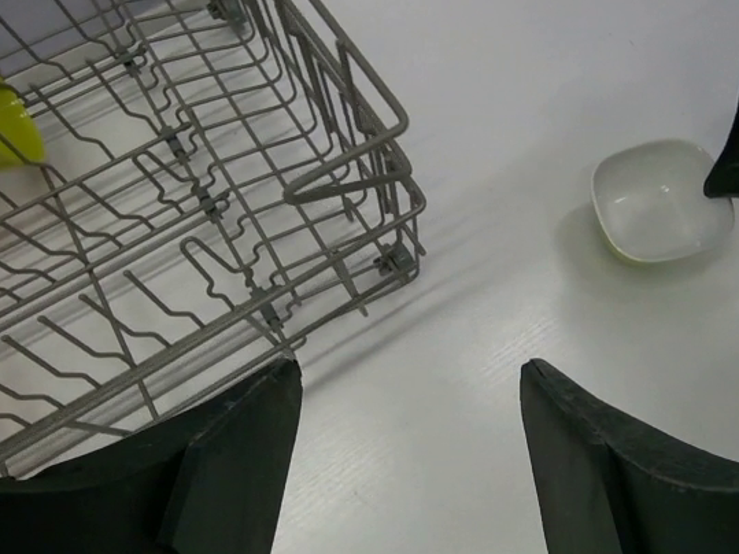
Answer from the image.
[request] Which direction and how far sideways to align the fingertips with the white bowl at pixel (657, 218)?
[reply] right by 20.5 cm
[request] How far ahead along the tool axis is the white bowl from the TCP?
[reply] 27.4 cm
